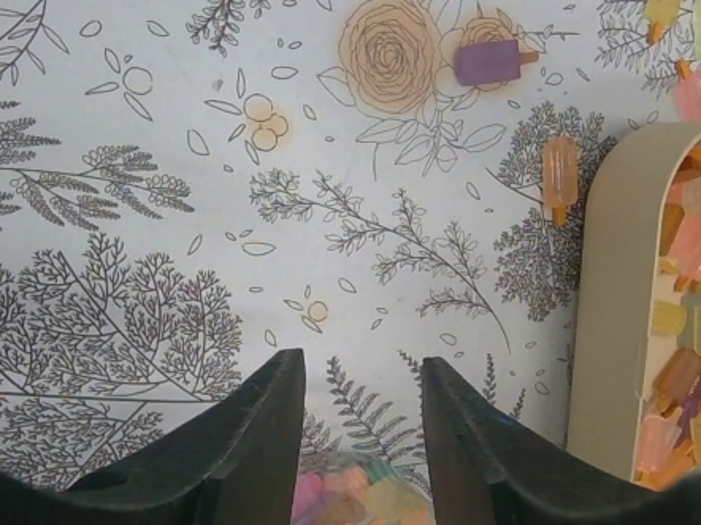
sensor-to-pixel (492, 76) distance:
0.236 m
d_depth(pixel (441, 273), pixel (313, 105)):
0.032 m
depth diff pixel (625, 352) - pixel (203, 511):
0.178 m
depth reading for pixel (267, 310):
0.215 m
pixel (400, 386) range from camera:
0.242 m
